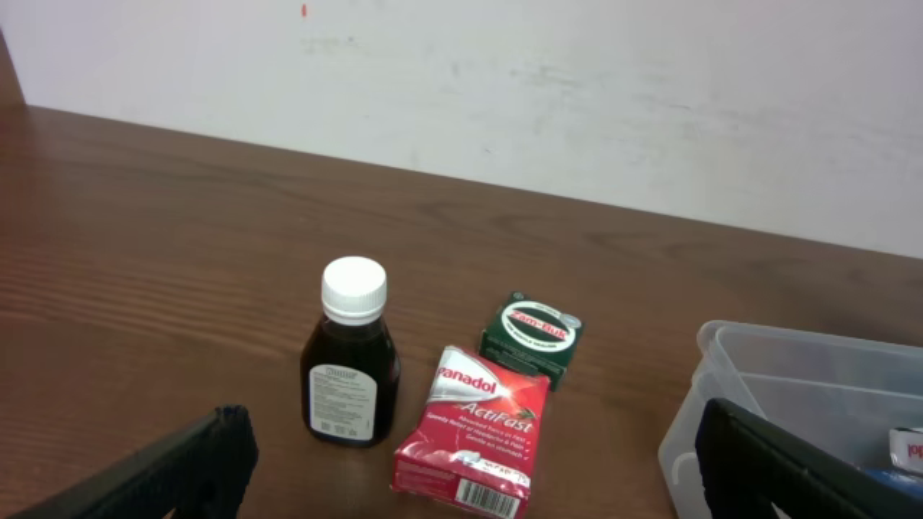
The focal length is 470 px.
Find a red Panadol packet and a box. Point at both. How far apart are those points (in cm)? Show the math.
Red Panadol packet: at (466, 454), depth ~ 23.6 cm
Box: at (530, 338), depth ~ 33.1 cm
Offset across the image ~ 6.3 cm
Depth offset = 33.1 - 23.6 = 9.5 cm
Distance = sqrt(offset across the image**2 + depth offset**2) = sqrt(6.3**2 + 9.5**2) = 11.4 cm
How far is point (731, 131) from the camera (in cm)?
56.3
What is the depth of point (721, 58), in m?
0.521
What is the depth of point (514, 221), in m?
0.540
